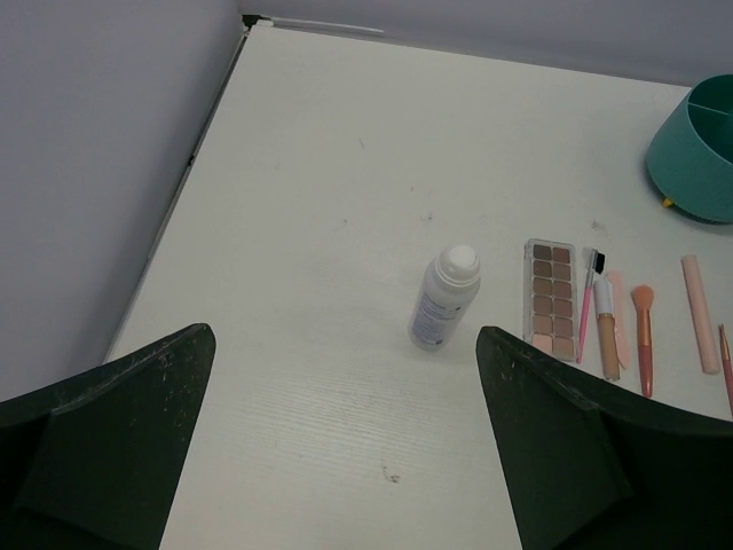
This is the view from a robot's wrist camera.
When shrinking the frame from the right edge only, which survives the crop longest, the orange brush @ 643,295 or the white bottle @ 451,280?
the white bottle
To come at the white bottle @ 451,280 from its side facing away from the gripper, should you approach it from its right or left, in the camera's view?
right
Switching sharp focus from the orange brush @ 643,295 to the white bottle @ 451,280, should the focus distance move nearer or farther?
nearer
